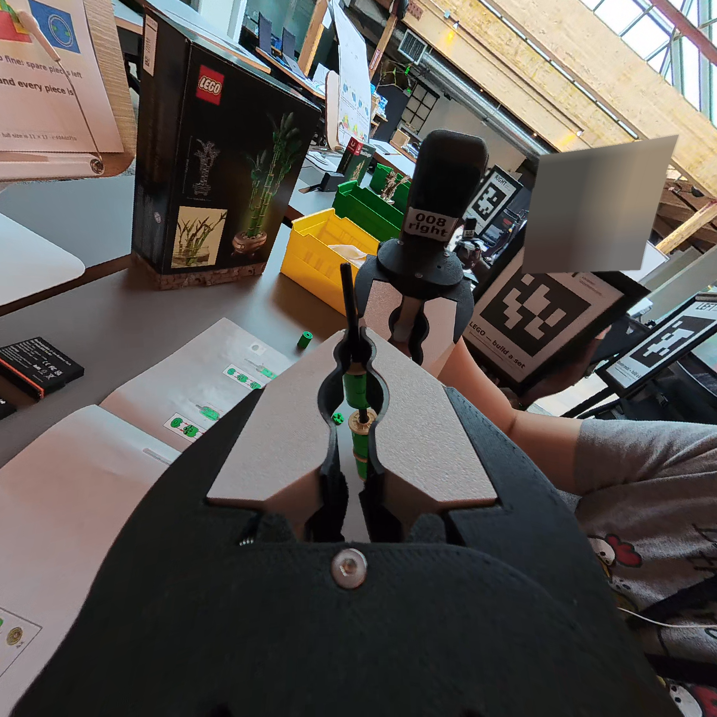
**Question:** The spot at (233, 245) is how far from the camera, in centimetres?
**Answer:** 44.3 centimetres

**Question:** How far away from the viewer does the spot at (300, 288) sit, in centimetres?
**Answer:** 58.3 centimetres

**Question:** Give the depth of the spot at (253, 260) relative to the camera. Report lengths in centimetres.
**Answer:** 50.0 centimetres

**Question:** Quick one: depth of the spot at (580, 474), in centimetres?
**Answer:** 39.2 centimetres

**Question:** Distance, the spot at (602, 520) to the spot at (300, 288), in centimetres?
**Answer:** 57.0 centimetres

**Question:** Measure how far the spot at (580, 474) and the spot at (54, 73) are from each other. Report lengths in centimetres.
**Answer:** 67.3 centimetres

